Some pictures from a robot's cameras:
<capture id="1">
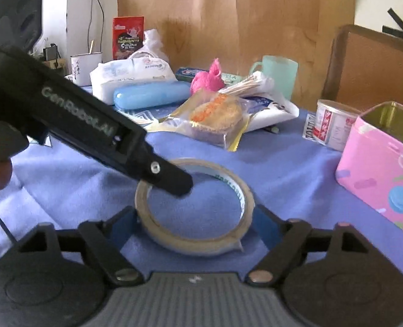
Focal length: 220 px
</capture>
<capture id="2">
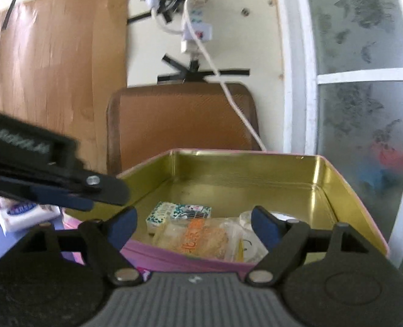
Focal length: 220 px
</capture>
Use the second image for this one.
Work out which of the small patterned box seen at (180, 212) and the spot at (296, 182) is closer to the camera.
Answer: the small patterned box seen at (180, 212)
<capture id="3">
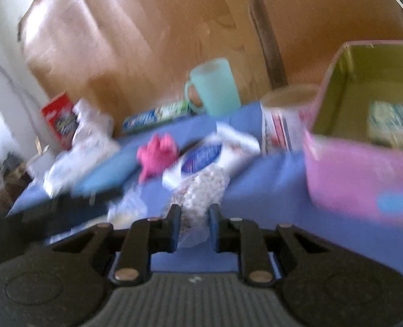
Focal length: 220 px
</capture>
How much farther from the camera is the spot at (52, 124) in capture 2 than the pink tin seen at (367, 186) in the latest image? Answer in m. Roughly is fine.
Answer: 0.36 m
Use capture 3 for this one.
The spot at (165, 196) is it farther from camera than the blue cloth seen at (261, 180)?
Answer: yep
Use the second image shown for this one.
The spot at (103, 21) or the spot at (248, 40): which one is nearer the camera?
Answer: the spot at (103, 21)
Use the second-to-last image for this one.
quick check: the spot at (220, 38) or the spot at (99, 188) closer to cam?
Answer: the spot at (99, 188)
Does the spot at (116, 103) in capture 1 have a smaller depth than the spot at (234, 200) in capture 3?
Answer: nope
